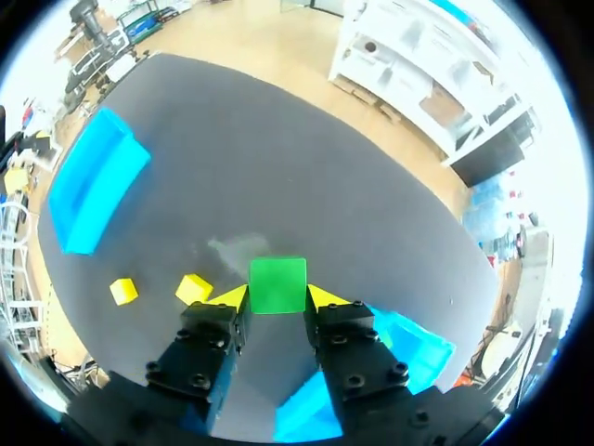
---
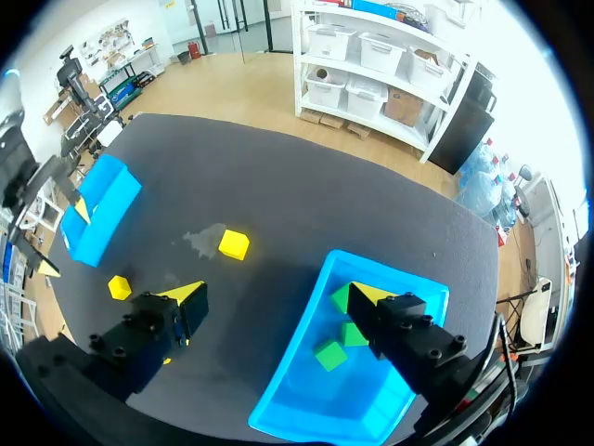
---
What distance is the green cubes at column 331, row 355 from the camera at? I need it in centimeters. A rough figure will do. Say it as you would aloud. Eighteen centimetres.
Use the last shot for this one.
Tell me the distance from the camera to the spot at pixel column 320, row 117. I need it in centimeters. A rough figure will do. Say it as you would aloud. One hundred thirty-nine centimetres.
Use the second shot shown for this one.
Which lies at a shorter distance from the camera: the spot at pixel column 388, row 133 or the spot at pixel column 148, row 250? The spot at pixel column 148, row 250.
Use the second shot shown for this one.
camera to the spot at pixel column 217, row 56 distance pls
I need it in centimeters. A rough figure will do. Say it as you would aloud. Two hundred fifty-three centimetres.
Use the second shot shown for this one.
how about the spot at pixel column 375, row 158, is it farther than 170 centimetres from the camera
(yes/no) No.
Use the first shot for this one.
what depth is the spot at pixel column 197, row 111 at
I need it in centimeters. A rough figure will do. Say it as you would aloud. Twenty-eight centimetres.
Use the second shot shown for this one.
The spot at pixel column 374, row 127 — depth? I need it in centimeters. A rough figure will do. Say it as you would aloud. One hundred twenty-one centimetres.
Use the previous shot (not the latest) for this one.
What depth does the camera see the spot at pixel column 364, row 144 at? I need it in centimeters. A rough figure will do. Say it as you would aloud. Twenty-eight centimetres.
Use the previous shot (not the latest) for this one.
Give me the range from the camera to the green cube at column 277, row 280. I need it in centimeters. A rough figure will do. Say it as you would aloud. Nine centimetres.
